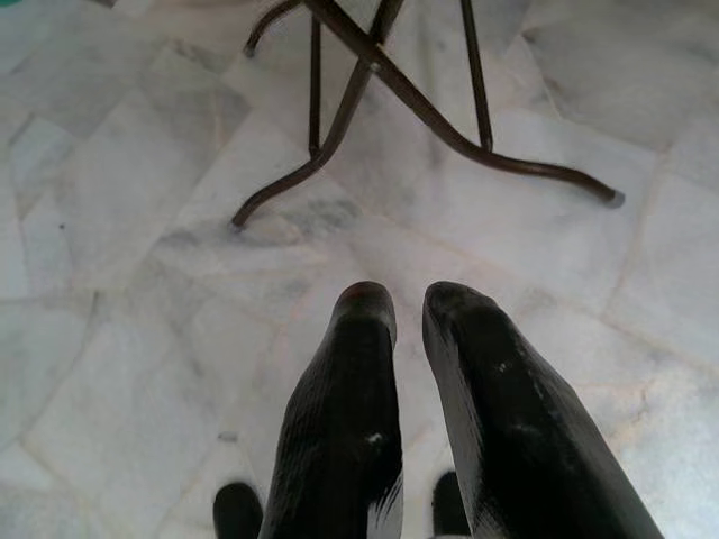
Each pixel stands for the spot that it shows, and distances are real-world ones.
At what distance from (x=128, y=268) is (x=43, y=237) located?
23.3 centimetres

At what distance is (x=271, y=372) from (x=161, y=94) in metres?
0.67

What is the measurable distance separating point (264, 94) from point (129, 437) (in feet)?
2.25

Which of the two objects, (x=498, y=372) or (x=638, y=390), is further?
(x=638, y=390)

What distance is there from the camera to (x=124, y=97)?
3.314 ft

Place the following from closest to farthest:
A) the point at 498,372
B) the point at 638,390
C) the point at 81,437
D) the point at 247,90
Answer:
1. the point at 498,372
2. the point at 638,390
3. the point at 81,437
4. the point at 247,90

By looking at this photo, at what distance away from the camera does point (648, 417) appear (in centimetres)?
60.3

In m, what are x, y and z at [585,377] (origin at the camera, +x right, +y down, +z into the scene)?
(0.325, 0.163, 0.635)

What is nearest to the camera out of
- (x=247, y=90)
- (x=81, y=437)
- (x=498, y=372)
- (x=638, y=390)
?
(x=498, y=372)

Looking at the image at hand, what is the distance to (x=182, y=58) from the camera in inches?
39.78

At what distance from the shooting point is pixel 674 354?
24.50 inches

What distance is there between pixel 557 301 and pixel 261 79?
719 mm

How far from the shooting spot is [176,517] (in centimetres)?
68.7

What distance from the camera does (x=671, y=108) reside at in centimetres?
78.4

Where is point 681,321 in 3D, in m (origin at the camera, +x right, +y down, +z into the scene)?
(0.462, 0.083, 0.635)

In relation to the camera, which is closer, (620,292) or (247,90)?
(620,292)

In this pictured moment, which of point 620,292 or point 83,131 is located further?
point 83,131

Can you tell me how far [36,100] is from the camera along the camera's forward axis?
3.520 feet

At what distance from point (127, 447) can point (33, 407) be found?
220 mm

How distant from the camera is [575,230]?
0.71 metres

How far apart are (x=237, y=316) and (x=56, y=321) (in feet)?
1.24

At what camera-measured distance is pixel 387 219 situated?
2.547ft

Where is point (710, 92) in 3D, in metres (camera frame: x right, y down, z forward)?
(0.621, -0.299, 0.786)
